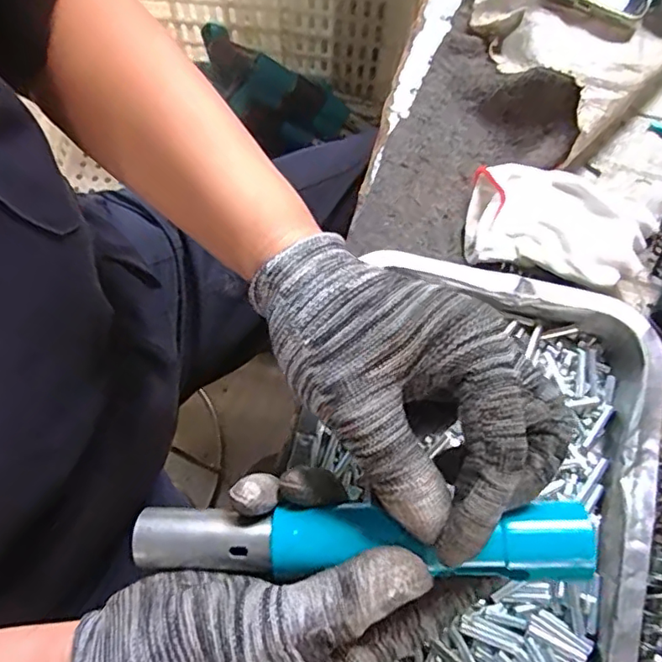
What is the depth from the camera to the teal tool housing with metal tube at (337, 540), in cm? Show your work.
Opposite edges: (131, 540), (598, 540)
True span parallel to the image plane ≈ 18.0 cm
Span in pixels = 598 - 131 = 467 px
Focal length ≈ 570 px
Depth = focal length × true span / span in pixels = 570 × 18.0 / 467 = 22.0 cm
